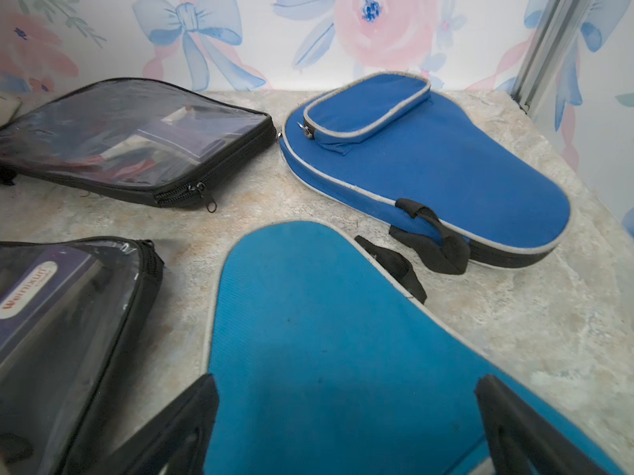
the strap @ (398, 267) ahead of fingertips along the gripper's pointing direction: 10.6 cm
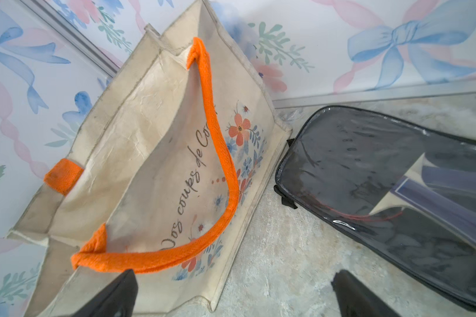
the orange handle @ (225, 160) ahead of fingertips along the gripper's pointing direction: 14.1 cm
